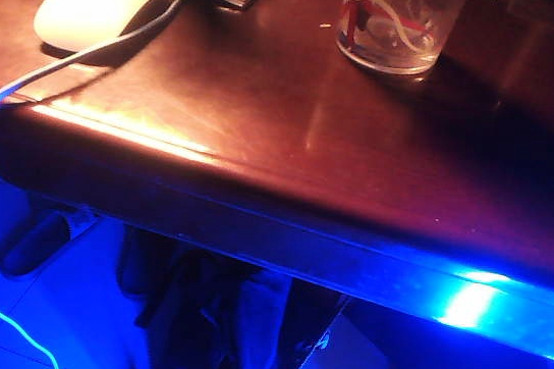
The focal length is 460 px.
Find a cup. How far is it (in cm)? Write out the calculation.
Position in the image: (394, 30)
Edges: (339, 31), (449, 31)
Apparent size = 449 − 339 = 110 px
Physical size ≈ 7.1 cm
Depth = focal length × physical size ÷ apparent size = 460 × 7.1 ÷ 110 = 29.7 cm
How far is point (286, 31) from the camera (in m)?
0.34
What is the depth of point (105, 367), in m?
0.96
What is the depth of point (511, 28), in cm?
38.8
